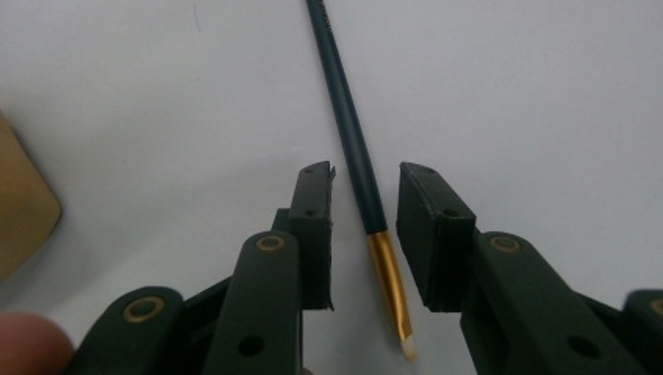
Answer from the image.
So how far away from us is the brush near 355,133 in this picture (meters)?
I'd say 0.118 m.
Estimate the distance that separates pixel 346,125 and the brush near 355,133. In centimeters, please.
I get 0.4 cm.
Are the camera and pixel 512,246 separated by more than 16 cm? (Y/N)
N.
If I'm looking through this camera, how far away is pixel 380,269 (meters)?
Close to 0.112 m.
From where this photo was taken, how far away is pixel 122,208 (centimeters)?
Its depth is about 11.7 cm.
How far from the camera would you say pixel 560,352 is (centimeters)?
Roughly 4.6 cm from the viewpoint.
